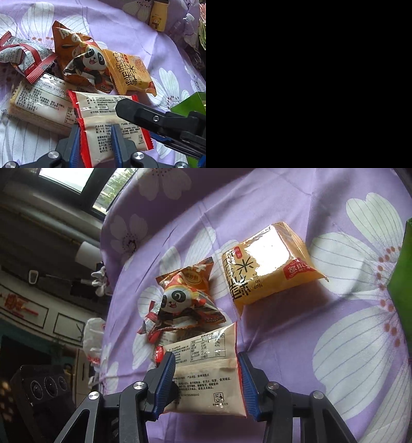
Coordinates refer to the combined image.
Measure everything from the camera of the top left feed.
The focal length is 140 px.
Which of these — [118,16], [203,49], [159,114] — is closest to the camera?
[159,114]

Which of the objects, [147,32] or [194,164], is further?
[147,32]

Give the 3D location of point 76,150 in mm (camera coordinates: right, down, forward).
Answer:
(-17, 44, 87)

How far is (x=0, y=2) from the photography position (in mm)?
173

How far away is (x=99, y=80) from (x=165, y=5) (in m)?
0.483

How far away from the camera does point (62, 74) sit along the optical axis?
0.558ft

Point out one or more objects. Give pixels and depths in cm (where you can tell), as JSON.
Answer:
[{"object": "yellow-orange packet", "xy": [129, 72], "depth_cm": 20.8}, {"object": "small yellow bear bottle", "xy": [159, 16], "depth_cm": 48.9}, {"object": "green box", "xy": [197, 103], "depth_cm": 22.5}, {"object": "clear-wrapped wafer pack", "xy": [42, 100]}, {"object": "red-and-silver wrapper", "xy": [19, 56], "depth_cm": 12.9}, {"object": "panda packet", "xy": [89, 63], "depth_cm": 15.8}]

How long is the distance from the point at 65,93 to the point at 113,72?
0.088 m

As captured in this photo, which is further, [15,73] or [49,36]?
[49,36]

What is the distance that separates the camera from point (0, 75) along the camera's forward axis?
0.431 feet

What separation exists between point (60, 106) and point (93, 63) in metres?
0.060

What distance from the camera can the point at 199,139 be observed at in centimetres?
6.5

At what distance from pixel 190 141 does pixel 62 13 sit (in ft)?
0.889

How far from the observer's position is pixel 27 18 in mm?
192

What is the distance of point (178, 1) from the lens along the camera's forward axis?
507 mm

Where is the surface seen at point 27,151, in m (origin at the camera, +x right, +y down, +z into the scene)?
(-0.072, 0.063, 0.112)

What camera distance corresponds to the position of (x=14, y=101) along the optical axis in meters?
0.116

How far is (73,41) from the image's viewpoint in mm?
166
